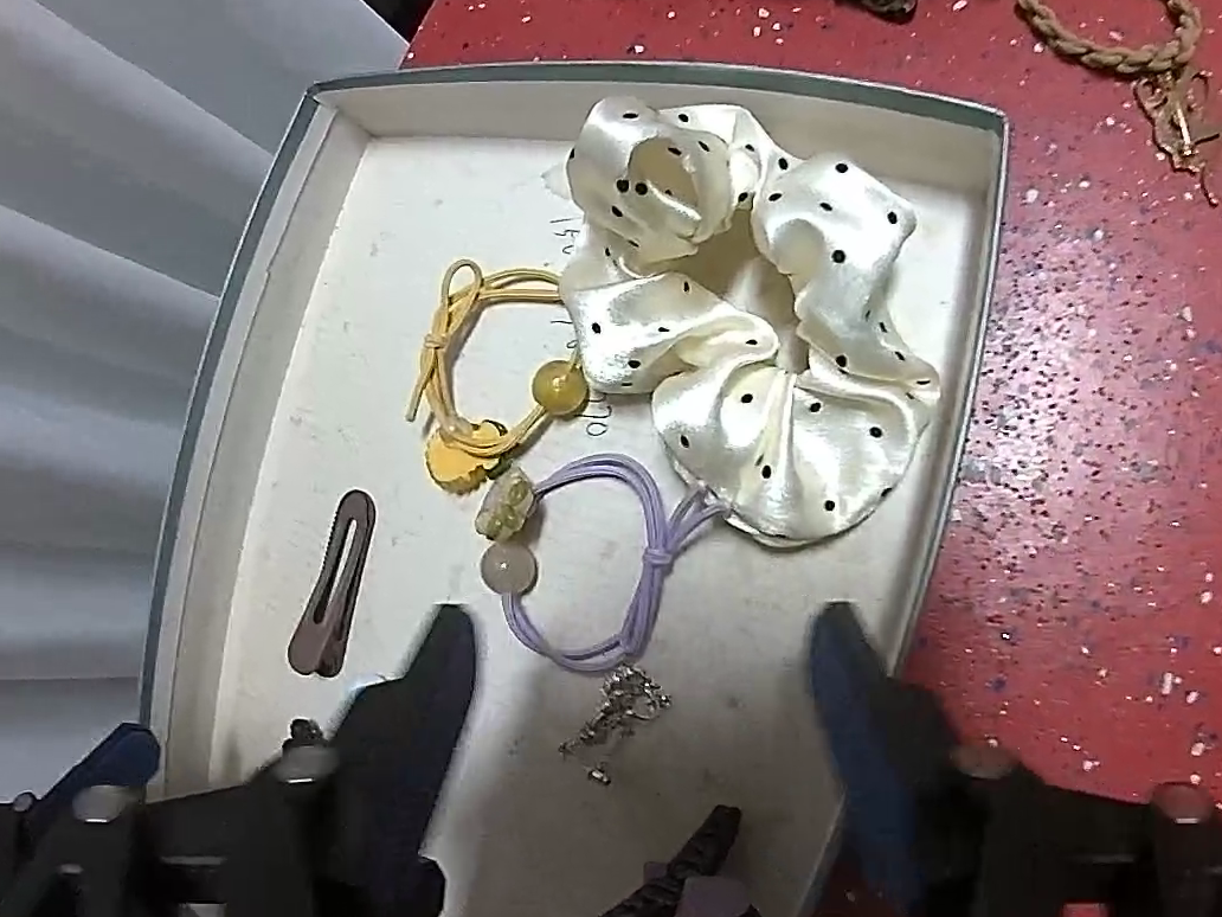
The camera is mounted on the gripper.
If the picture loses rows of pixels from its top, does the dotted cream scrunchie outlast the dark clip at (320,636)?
No.
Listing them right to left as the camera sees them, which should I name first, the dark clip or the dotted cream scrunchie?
The dotted cream scrunchie.
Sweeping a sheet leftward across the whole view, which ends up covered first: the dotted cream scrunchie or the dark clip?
The dotted cream scrunchie.
